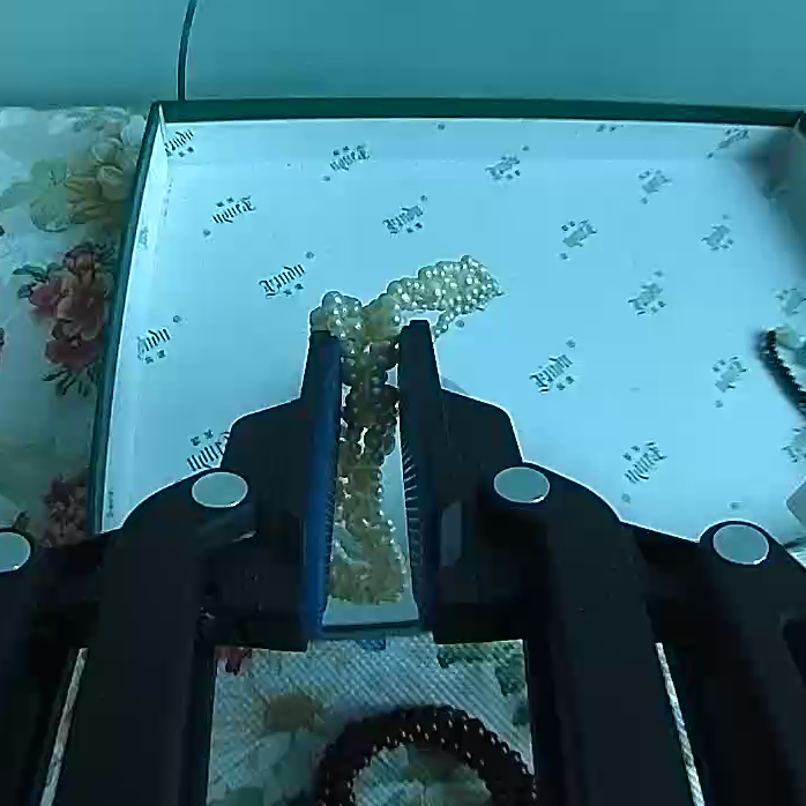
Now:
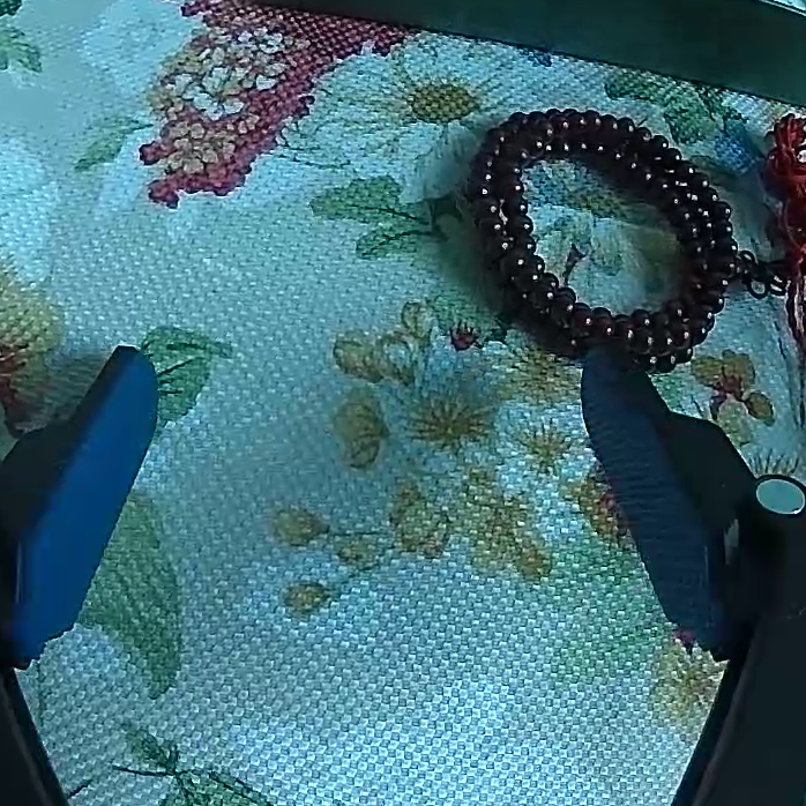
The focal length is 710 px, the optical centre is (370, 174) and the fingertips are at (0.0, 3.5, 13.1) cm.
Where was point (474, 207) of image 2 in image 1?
out of view
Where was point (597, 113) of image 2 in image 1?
[427, 704]
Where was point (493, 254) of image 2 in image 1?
out of view
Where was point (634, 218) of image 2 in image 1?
[457, 779]
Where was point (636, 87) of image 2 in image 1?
[469, 652]
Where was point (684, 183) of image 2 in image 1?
[501, 758]
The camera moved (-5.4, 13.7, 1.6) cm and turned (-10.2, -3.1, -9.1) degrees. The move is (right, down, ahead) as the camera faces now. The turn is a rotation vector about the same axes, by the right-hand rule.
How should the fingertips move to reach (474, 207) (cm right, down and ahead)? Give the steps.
Match in image 1: out of view, so can't triangulate
Depth by eye: about 14.5 cm
Right of the camera = (x - centre x) * depth / focal length = (474 - 370) * 14.5 / 710 = 2.1 cm
Down from the camera = (y - centre y) * depth / focal length = (207 - 174) * 14.5 / 710 = 0.7 cm
Offset = (right, down, depth) - fingertips = (2.1, 0.7, 14.5) - (0.0, 3.5, 13.1) = (2.1, -2.8, 1.4) cm
Between the fingers? no
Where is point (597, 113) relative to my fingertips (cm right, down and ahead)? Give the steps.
Match in image 1: (427, 704)
Lens distortion: too large to triangulate
Depth by eye: about 16.2 cm
Right of the camera: about 5.4 cm
Down from the camera: about -1.4 cm
Offset = (right, down, depth) - fingertips = (5.4, -1.4, 16.2) - (0.0, 3.5, 13.1) = (5.4, -4.9, 3.1) cm
Between the fingers? no
